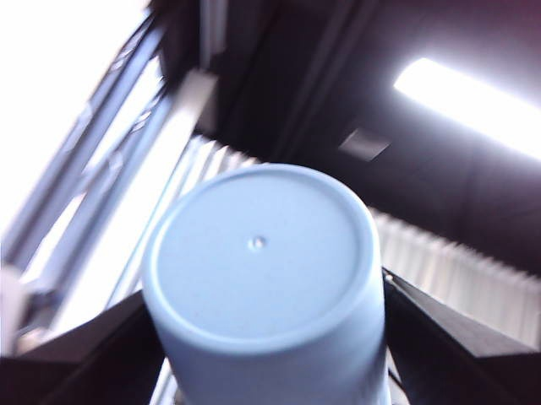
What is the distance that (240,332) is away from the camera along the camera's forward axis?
0.078 meters

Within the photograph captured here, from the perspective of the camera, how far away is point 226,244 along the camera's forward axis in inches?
3.65

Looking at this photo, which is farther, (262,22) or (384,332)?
(262,22)

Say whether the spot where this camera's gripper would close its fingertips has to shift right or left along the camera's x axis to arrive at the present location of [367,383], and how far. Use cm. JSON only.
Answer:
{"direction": "right", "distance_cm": 2.2}

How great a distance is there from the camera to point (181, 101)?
2.496 meters

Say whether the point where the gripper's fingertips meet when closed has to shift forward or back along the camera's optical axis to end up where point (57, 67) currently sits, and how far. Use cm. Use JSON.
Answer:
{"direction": "forward", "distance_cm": 97.5}

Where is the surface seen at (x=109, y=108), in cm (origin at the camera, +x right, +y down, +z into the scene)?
(-84.9, -48.1, 195.8)

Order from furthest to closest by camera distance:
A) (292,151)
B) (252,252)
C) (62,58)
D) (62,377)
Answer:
(292,151), (62,58), (252,252), (62,377)

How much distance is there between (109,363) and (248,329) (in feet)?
0.110

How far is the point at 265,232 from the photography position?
94 mm

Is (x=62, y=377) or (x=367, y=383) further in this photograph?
(x=367, y=383)

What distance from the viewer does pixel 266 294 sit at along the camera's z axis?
0.083 m

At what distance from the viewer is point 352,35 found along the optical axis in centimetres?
211.9

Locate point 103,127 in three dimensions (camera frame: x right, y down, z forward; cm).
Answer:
(-87.9, -38.2, 195.6)

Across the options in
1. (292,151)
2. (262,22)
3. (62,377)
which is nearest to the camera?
(62,377)

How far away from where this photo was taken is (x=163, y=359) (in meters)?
0.115

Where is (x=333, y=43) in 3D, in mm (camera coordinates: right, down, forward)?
(326, -920, 2216)

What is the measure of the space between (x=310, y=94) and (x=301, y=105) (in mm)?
142

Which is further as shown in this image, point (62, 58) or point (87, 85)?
point (87, 85)

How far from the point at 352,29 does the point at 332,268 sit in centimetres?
226.3

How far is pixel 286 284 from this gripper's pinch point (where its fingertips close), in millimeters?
50

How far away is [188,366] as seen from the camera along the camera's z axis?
8.3 centimetres

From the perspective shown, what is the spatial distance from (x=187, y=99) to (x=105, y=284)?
1.280m

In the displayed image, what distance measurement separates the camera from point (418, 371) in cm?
9.9

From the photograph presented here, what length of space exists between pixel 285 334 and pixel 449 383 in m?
0.041

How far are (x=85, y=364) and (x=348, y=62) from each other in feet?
8.497

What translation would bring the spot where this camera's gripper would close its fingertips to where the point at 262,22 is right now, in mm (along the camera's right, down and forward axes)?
(-85, -1106, 2165)
